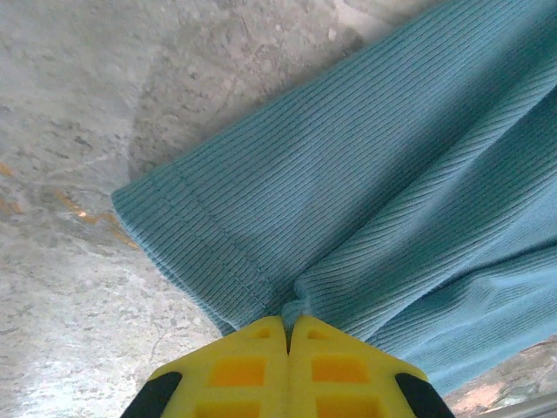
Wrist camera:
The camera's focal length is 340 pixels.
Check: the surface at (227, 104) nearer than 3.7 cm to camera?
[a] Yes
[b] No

b

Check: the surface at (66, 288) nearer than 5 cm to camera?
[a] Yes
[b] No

b

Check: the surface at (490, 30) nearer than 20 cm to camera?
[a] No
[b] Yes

b

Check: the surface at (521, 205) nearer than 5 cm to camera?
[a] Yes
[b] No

b

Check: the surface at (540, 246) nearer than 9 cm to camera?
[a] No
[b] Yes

a

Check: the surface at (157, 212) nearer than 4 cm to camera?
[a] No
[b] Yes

a

